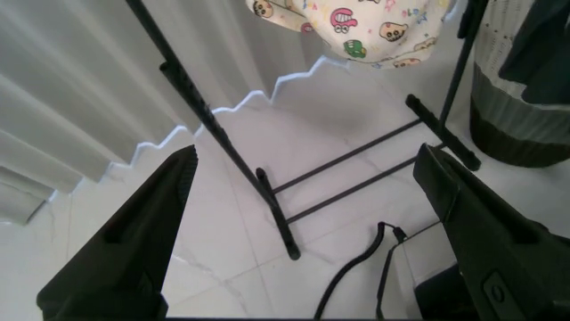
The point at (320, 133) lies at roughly 51 inches from the camera.
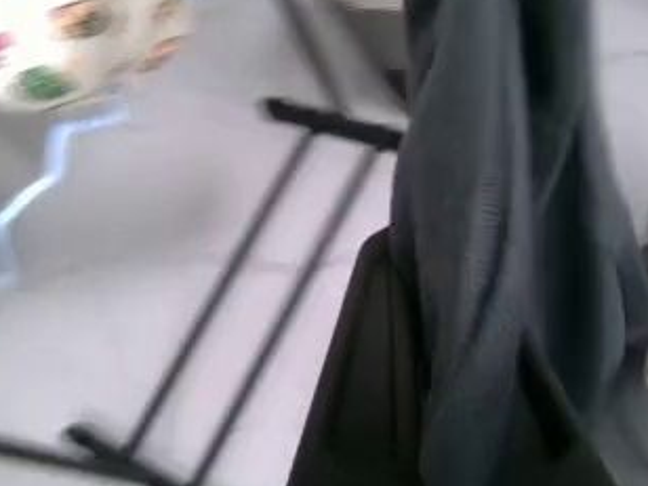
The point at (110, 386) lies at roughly 49 inches from the camera.
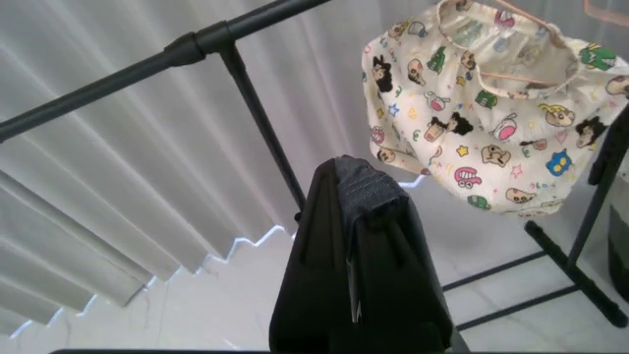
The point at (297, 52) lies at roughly 43 inches from the camera.
